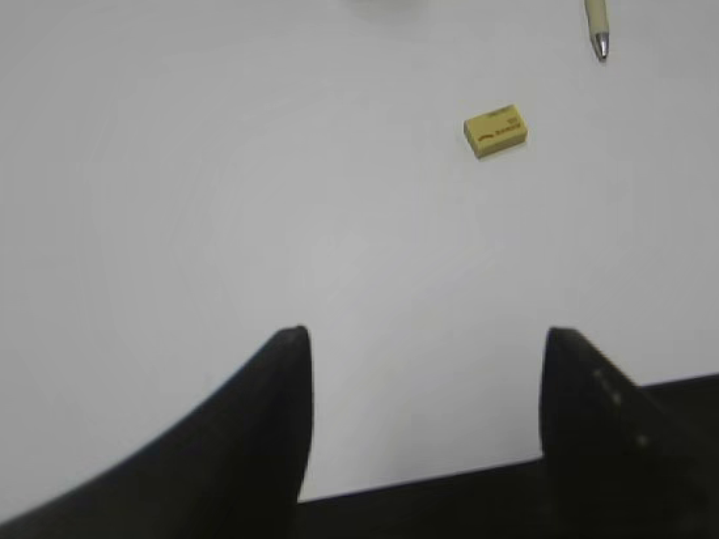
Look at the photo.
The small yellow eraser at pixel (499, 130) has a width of 22 mm.
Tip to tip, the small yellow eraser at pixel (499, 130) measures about 34 mm.
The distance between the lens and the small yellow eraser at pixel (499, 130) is 371 mm.
